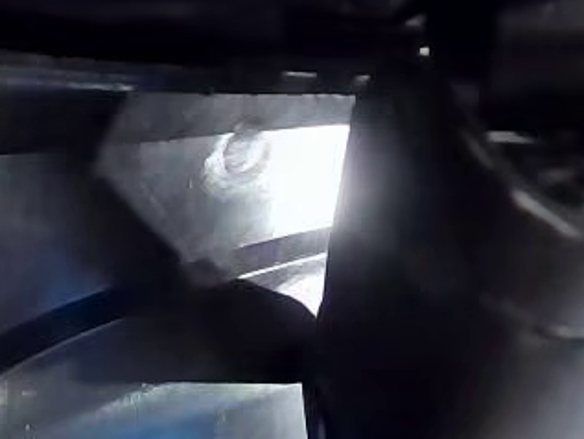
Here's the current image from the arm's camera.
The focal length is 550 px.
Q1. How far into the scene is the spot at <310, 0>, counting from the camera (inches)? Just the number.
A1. 2.1

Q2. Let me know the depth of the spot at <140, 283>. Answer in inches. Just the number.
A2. 3.1

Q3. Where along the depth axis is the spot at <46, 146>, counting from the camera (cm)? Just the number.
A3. 6.3

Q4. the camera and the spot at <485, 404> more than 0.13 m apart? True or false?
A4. false

